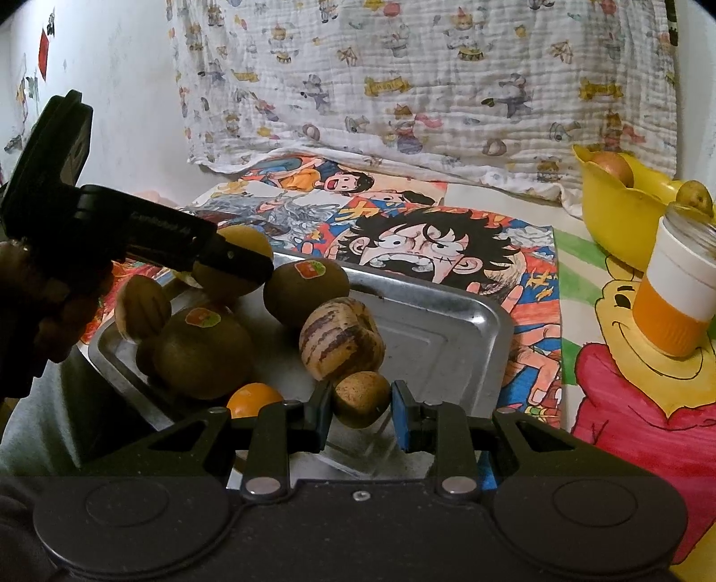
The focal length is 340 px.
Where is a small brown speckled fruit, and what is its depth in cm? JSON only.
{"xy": [360, 396], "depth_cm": 13.2}
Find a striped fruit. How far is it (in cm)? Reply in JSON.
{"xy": [340, 343], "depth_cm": 17.7}
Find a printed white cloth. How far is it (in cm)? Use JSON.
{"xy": [425, 90], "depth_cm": 40.3}
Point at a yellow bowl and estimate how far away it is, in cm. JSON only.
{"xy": [618, 215], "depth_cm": 25.3}
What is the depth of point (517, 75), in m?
0.33
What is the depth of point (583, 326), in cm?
22.1
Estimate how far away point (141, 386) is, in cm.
19.8
